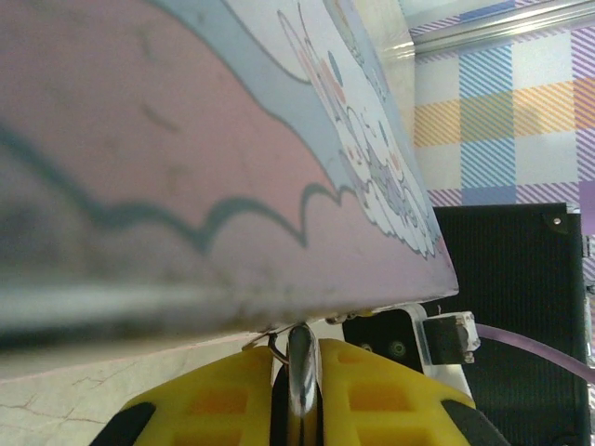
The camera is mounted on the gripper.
which one closer to camera, point (98,407) or point (272,420)?
Answer: point (272,420)
If I drew a straight line from point (122,376) to point (502,286), how long would it be (millimetres)?
Answer: 445 millimetres
Say which is more distant from the camera: point (122,376) or point (502,286).
Answer: point (502,286)
